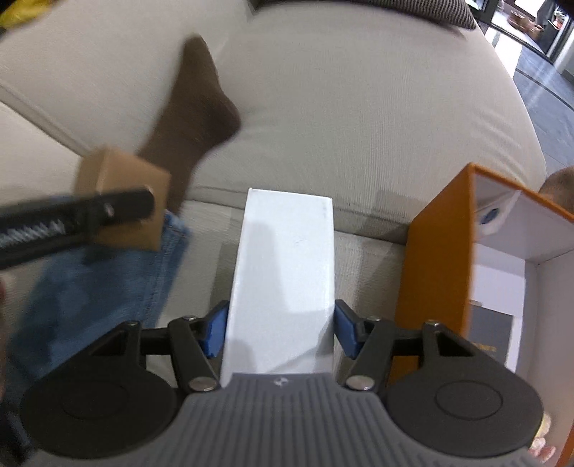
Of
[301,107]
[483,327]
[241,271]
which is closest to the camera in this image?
[241,271]

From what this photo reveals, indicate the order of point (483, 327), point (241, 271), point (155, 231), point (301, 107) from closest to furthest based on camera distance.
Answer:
point (241, 271), point (155, 231), point (483, 327), point (301, 107)

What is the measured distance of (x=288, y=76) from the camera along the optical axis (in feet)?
1.15

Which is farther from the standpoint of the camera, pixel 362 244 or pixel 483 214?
pixel 362 244

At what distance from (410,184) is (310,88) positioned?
0.20 metres

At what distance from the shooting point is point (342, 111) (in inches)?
12.75

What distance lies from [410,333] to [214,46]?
0.52m

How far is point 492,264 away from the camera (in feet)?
0.82

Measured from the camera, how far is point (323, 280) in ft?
0.43

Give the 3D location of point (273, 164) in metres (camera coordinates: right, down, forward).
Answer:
(-0.011, -0.093, 0.304)

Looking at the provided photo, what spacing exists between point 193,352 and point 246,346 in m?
0.05

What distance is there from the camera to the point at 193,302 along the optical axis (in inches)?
10.34

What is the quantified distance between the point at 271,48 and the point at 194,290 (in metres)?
0.41

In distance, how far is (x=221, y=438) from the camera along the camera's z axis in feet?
0.13

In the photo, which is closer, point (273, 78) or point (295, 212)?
point (295, 212)

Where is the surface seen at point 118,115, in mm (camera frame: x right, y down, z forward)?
(-208, -163, 266)

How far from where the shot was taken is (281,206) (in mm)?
149

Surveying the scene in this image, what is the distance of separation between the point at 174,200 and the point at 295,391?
0.889 feet

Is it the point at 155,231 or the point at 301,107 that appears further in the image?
the point at 301,107

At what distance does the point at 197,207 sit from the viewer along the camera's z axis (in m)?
0.29

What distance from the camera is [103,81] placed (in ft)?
0.77

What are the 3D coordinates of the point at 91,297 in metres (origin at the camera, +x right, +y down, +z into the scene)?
(-0.161, 0.045, 0.181)

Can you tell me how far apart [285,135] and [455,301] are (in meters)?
0.26
